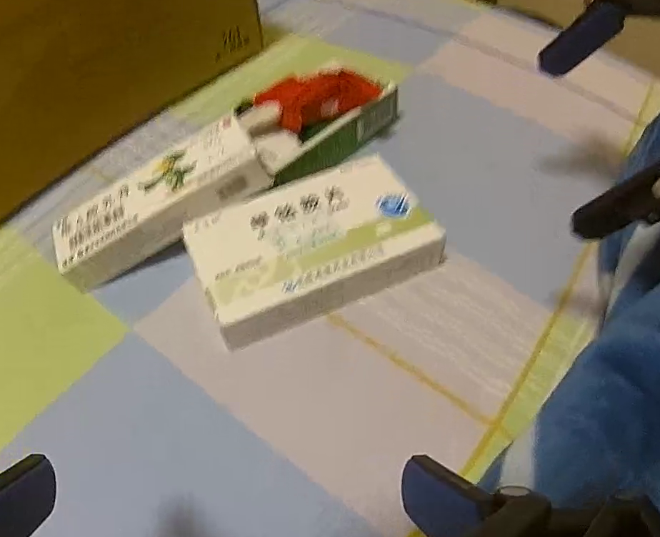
<question>Which is nearer to the camera, would you say: point (547, 528) or point (224, 520)? Tell me briefly.</question>
<answer>Pretty sure it's point (547, 528).</answer>
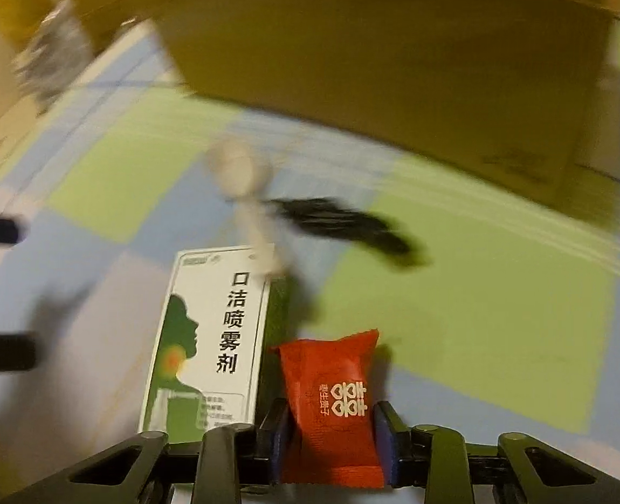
<question>Which is nearer to the camera, would you say: point (49, 342) or point (67, 405)? Tell me briefly.</question>
<answer>Pretty sure it's point (67, 405).</answer>
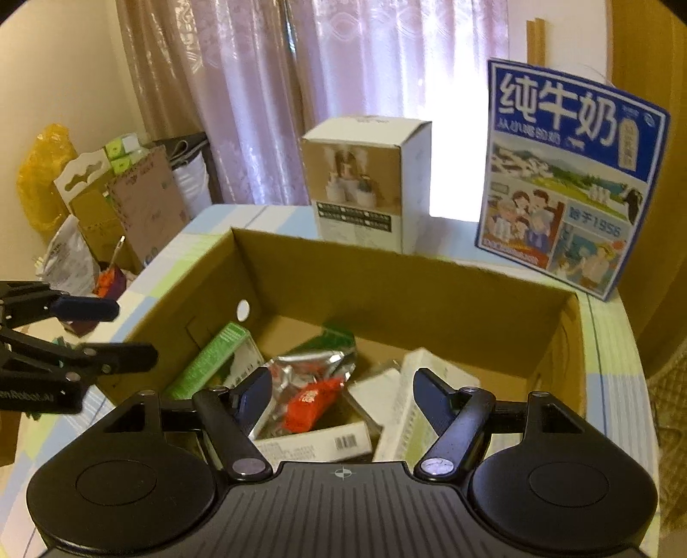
<question>Which is nearer to the camera, would you say: point (132, 415) or point (594, 418)? Tell me briefly.</question>
<answer>Pretty sure it's point (132, 415).</answer>
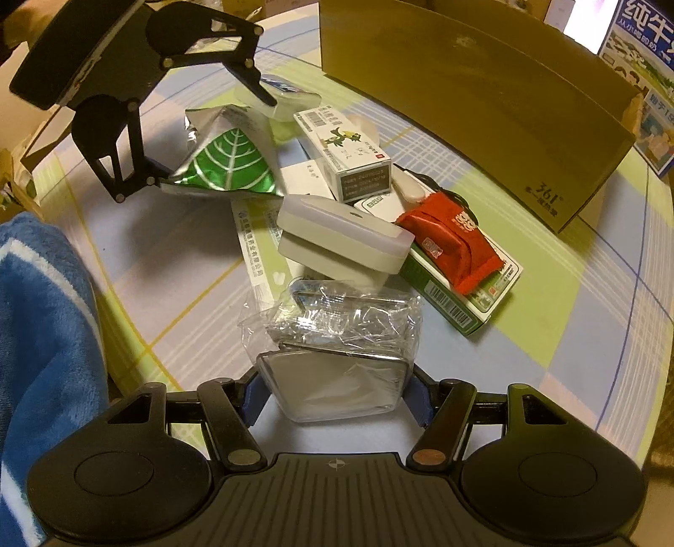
<question>Which is nearer to the camera, would you say: point (295, 76) or point (342, 123)? Tell me briefly.</question>
<answer>Pretty sure it's point (342, 123).</answer>
